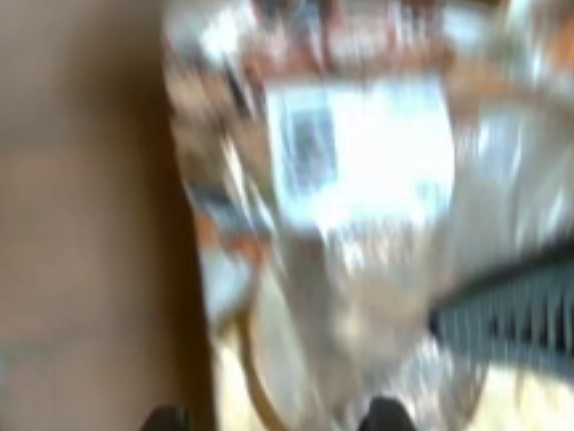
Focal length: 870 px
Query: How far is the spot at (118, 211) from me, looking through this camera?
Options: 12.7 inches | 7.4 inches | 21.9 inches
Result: 12.7 inches
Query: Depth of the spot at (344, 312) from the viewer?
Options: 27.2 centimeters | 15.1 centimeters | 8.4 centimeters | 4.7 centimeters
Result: 27.2 centimeters
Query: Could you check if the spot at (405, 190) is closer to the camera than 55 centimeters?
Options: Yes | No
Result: Yes
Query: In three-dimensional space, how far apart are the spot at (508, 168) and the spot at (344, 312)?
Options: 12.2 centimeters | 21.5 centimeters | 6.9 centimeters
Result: 6.9 centimeters
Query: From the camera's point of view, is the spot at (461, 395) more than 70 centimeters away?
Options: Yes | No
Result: No
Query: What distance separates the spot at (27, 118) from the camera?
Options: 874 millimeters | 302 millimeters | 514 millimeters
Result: 302 millimeters
